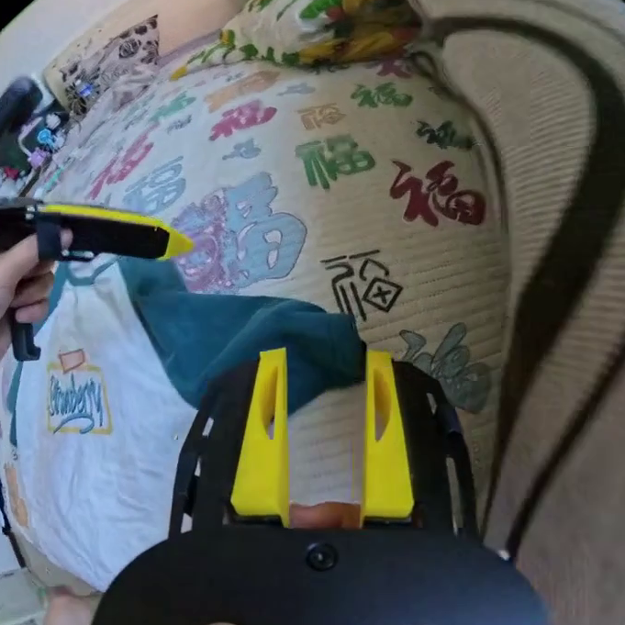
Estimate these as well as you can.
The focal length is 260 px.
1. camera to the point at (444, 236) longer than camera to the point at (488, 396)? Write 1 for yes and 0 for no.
1
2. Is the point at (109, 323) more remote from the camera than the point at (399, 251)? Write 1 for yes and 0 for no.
1
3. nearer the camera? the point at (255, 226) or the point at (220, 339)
the point at (220, 339)
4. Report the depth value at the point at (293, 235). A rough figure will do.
about 316 millimeters
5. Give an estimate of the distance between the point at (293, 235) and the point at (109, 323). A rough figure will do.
about 302 millimeters
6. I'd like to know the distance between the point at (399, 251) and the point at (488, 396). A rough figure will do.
about 184 millimeters
